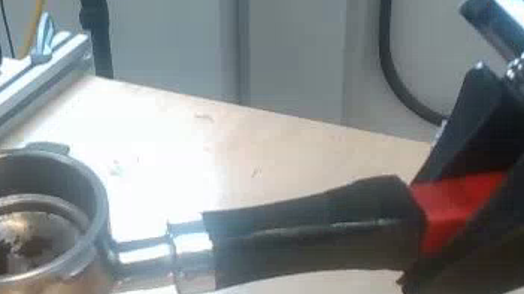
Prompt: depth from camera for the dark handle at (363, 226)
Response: approximately 0.294 m

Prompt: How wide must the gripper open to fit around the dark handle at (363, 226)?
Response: approximately 0.026 m

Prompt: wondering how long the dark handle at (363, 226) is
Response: approximately 0.067 m

